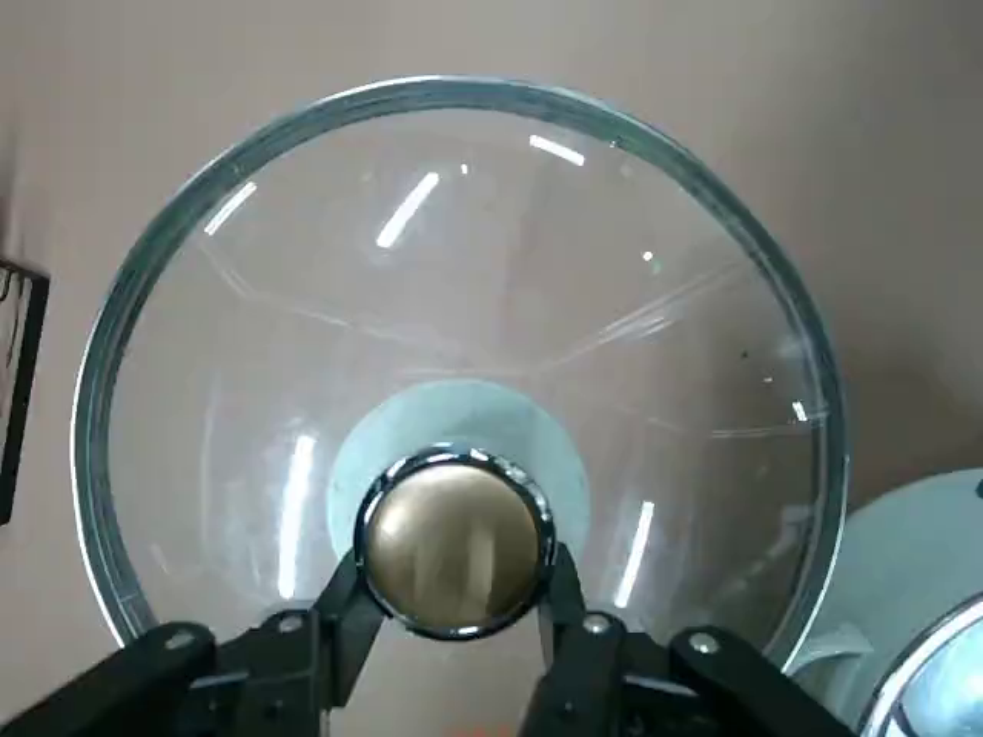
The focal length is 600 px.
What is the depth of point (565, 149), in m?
0.180
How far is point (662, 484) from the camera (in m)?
0.201
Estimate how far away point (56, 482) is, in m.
0.508
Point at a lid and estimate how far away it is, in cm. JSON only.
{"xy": [298, 341], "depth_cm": 20.4}
